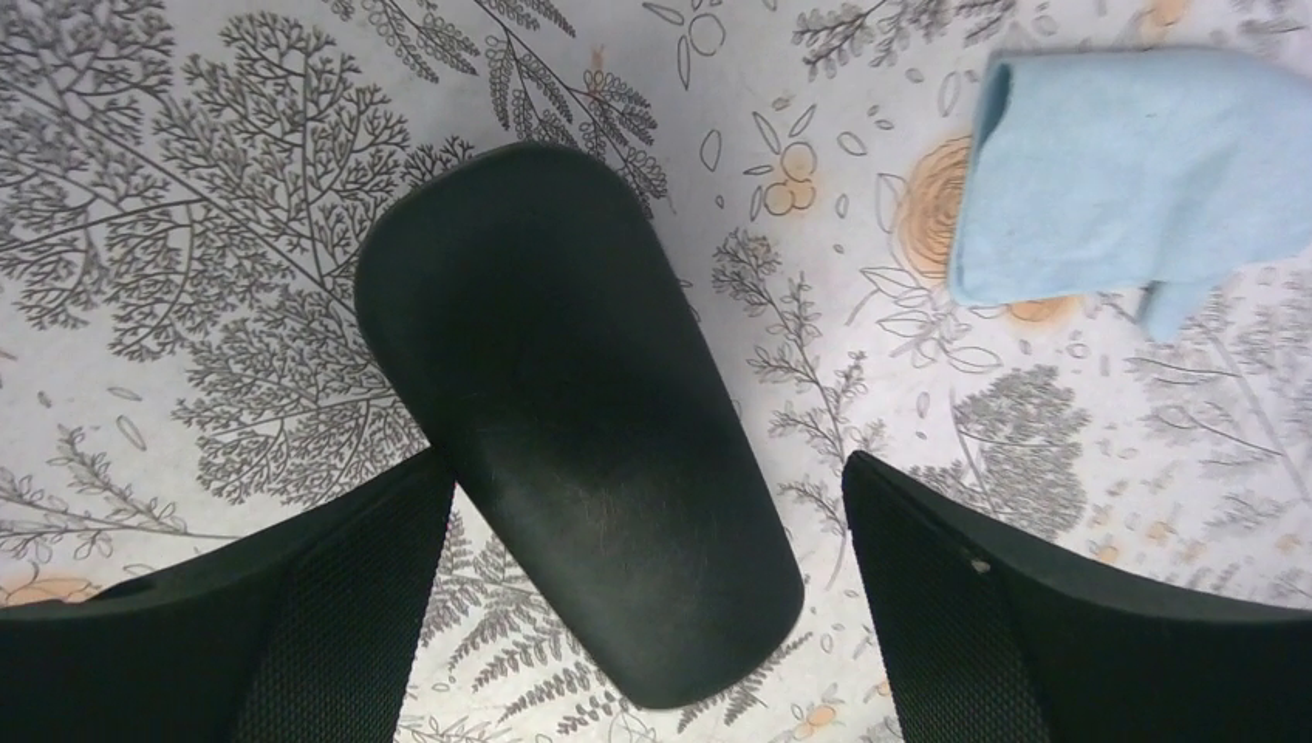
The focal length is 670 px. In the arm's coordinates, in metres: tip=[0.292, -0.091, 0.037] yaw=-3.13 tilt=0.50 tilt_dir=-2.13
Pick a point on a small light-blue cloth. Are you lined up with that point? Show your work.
Small light-blue cloth: at (1141, 174)
Where the gripper would land: (649, 461)
Offset right in the picture ≈ 0.152 m
Offset up in the picture ≈ 0.053 m
Picture right, in the arm's axes = (cos(yaw), sin(yaw)) = (cos(-3.13), sin(-3.13)) = (-1.000, -0.012)
Picture up, in the arm's axes = (-sin(yaw), cos(yaw)) = (0.012, -1.000)
Move = offset right × picture right + offset up × picture up = 0.152 × (-1.000, -0.012) + 0.053 × (0.012, -1.000) = (-0.151, -0.055) m
Target = tip + move = (0.292, -0.091) + (-0.151, -0.055) = (0.141, -0.146) m
Distance to move = √((-0.151)² + (-0.055)²) = 0.161 m
Lined up (within 0.02 m)? 0.161 ≥ 0.02, so no
